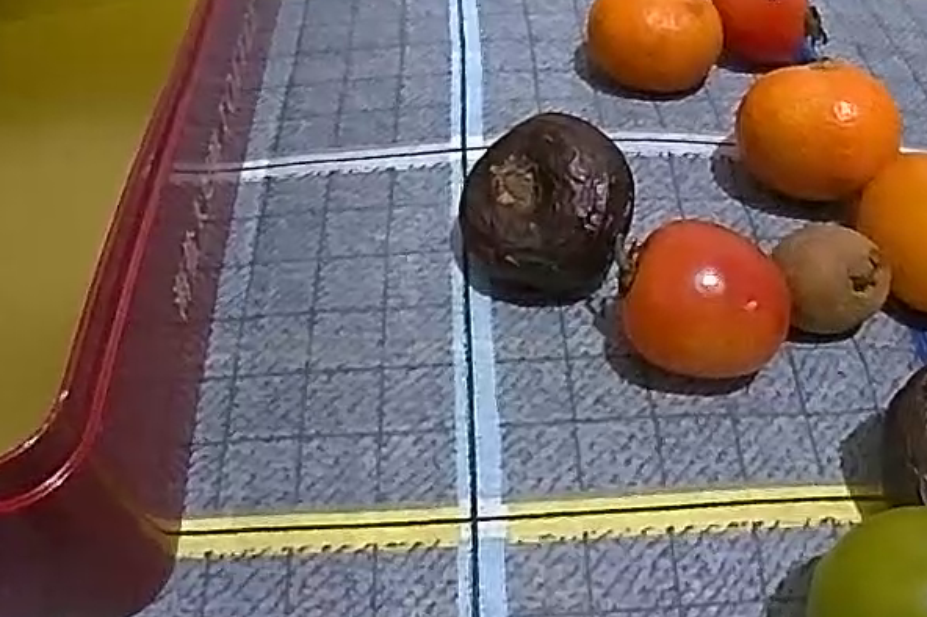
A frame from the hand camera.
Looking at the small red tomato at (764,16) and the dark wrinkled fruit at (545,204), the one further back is the small red tomato.
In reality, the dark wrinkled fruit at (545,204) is 38 millimeters wide.
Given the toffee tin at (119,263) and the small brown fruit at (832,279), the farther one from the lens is the small brown fruit.
